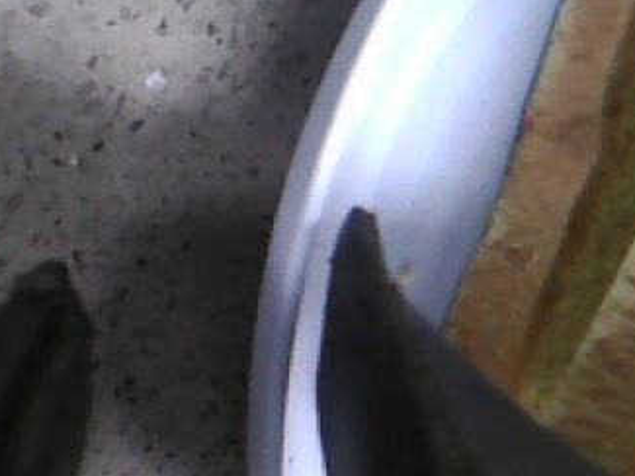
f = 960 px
Prompt: Which of the spot at (202, 455) and the spot at (45, 240) is the camera farther from?
Response: the spot at (202, 455)

Prompt: Guess how far the spot at (211, 18) is from the lens.
Response: 5.5 in

Prompt: What is the depth value of the spot at (485, 410)?
Response: 3.6 in

Prompt: Quick check: how far is the spot at (485, 410) from the spot at (211, 18)?
Response: 3.0 in

Prompt: How far back from the lens is the spot at (301, 322)?
Response: 5.4 in

Prompt: Estimate the camera's range to the spot at (231, 80).
Response: 5.7 in

Prompt: Checking: how far is the spot at (147, 422) from my camera right now?
Response: 5.9 in

Prompt: Between the spot at (202, 455) and the spot at (301, 322), how far is it?
Response: 1.3 in

